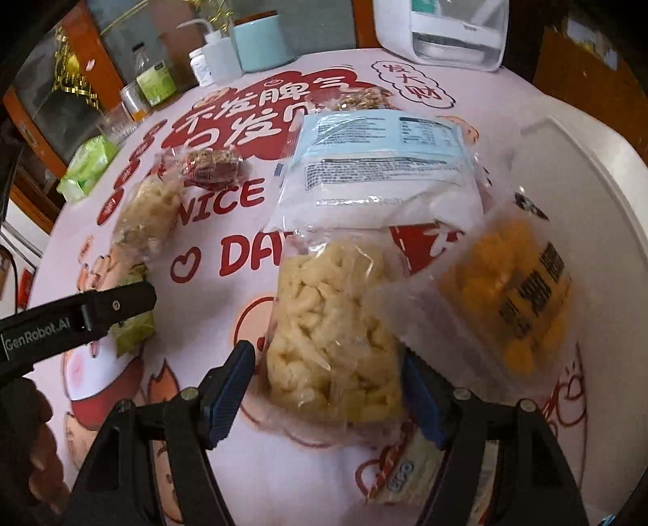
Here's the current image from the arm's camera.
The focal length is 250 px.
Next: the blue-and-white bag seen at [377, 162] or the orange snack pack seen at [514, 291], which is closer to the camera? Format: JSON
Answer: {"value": "orange snack pack"}
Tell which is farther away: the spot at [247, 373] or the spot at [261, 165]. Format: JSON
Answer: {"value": "spot at [261, 165]"}
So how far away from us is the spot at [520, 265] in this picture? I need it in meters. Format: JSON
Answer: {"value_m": 0.087}
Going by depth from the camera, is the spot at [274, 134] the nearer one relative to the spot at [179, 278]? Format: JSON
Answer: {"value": false}
